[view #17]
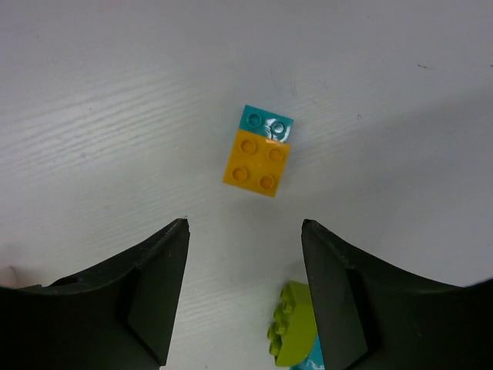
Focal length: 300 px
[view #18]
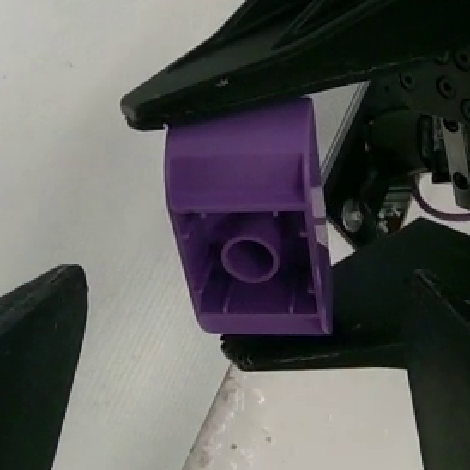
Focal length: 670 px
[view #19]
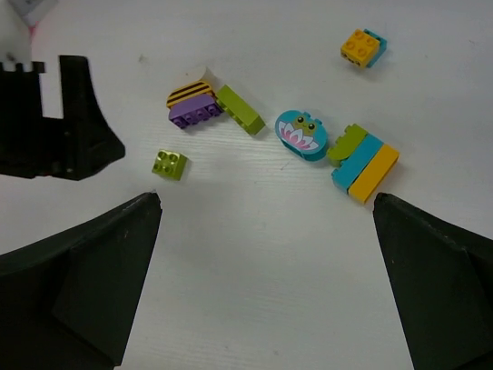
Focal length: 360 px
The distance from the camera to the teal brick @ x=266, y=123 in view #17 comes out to 18 cm.
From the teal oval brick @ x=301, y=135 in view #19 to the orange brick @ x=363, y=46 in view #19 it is 12 cm.
